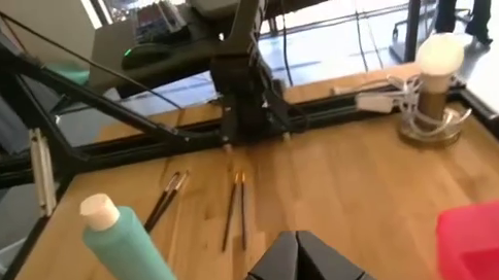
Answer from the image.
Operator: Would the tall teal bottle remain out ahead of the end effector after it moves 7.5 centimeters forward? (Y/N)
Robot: Y.
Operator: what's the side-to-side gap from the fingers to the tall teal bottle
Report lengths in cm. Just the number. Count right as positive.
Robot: -14.7
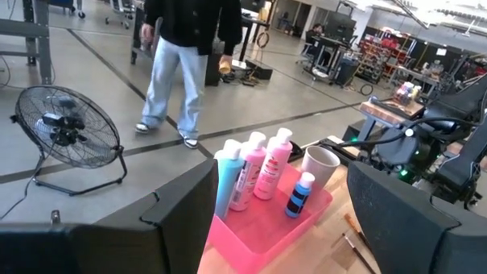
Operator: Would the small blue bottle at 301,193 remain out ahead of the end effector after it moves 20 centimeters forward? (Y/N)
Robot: Y.
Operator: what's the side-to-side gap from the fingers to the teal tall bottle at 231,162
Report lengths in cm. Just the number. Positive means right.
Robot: -5.5
